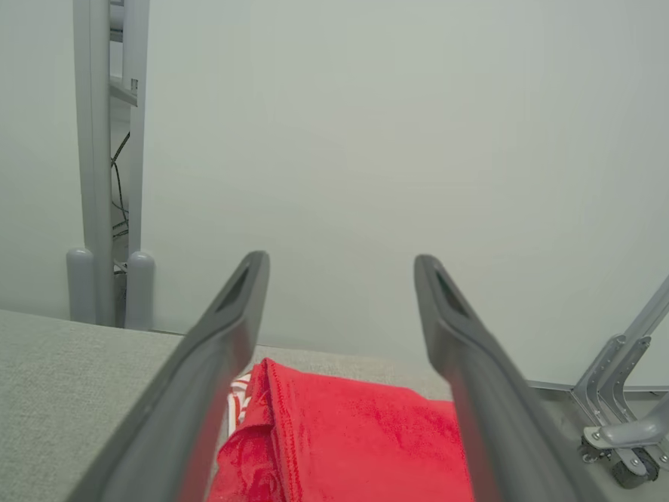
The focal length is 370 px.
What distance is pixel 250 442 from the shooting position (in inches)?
7.78

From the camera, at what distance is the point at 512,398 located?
6.4 cm

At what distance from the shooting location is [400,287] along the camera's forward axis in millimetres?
652

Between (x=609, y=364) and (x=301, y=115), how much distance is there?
2.772 ft

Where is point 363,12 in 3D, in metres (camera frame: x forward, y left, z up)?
(0.467, -0.037, 0.293)

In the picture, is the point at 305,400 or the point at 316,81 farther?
the point at 316,81

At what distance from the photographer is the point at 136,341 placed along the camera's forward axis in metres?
0.293

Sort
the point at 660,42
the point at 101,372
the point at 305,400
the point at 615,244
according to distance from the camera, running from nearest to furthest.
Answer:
the point at 305,400 → the point at 101,372 → the point at 660,42 → the point at 615,244

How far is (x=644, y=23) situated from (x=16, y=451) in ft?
2.567

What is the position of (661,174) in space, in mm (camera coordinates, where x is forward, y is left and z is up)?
(585, -544, 129)

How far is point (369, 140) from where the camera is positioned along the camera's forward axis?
1.761 feet

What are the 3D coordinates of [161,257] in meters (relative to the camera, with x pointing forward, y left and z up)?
(0.599, 0.276, -0.010)

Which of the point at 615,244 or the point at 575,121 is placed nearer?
the point at 575,121

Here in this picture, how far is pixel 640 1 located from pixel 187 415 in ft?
2.282

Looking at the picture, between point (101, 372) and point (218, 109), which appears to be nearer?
point (101, 372)

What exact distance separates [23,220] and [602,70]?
0.862 m

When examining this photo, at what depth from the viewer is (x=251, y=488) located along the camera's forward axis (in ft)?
0.586

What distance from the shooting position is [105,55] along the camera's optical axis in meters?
0.478

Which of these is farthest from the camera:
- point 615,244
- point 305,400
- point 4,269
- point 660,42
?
point 615,244

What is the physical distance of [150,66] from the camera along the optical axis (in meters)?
0.482

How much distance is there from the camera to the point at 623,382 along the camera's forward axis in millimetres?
794

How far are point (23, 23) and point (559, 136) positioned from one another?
2.364ft

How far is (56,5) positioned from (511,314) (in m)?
0.827
